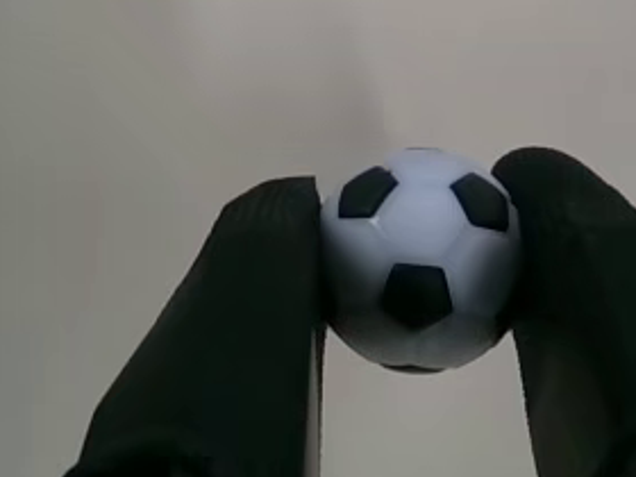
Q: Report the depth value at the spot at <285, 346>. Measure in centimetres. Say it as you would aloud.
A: seven centimetres
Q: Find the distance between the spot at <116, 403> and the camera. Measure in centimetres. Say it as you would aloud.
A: seven centimetres
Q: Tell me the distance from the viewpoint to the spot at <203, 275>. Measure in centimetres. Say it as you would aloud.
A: eight centimetres
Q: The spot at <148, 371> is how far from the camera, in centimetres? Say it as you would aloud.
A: seven centimetres
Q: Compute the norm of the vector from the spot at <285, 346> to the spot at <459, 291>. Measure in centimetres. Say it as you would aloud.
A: two centimetres
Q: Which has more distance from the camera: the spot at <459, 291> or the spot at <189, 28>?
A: the spot at <189, 28>
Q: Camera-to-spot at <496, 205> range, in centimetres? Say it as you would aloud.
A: eight centimetres
